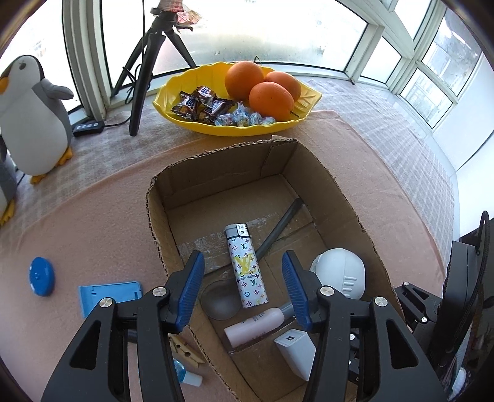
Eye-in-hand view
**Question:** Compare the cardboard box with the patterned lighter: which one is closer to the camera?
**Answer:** the patterned lighter

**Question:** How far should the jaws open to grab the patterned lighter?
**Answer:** around 0.9 inches

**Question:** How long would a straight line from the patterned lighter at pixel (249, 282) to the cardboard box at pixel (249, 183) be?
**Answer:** around 4.7 inches

